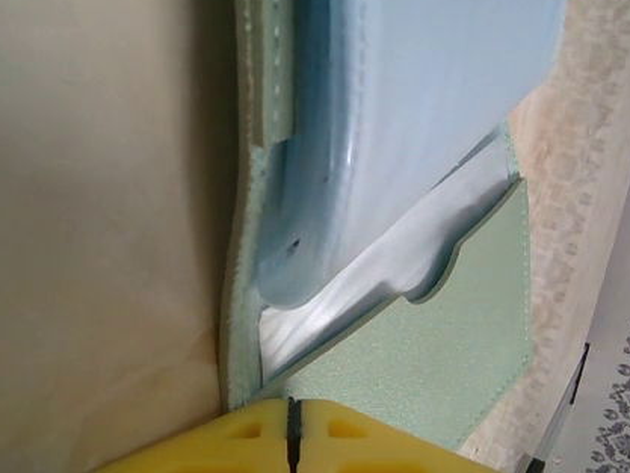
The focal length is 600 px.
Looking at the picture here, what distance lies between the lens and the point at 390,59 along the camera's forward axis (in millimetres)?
71

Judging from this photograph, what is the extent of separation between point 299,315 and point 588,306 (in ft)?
1.777

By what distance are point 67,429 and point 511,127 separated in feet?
0.499

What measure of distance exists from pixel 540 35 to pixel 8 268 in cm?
11.1

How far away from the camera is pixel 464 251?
157mm

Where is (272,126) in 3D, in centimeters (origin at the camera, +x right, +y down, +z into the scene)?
(-0.5, -1.2, 6.6)

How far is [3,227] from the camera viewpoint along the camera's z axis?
0.164 ft

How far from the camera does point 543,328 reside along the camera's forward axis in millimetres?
350

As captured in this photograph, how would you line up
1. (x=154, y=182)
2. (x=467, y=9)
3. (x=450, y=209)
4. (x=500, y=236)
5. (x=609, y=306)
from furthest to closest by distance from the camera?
(x=609, y=306)
(x=500, y=236)
(x=450, y=209)
(x=467, y=9)
(x=154, y=182)

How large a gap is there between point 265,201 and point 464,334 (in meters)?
0.115

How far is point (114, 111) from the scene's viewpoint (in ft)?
0.185

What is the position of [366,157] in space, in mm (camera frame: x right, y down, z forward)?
(6, -10, 73)

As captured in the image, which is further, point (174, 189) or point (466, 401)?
point (466, 401)

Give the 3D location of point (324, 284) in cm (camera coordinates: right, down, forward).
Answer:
(0.1, 0.6, 8.1)

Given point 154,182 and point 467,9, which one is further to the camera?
point 467,9

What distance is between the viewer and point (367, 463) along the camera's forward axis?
7.2 centimetres

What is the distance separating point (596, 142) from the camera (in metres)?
0.327

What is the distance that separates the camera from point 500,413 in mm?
301

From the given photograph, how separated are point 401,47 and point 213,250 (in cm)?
3.4

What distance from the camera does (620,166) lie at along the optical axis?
47.2 centimetres

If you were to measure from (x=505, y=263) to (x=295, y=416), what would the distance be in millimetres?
125

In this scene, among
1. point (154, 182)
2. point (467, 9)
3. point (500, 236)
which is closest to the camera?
point (154, 182)
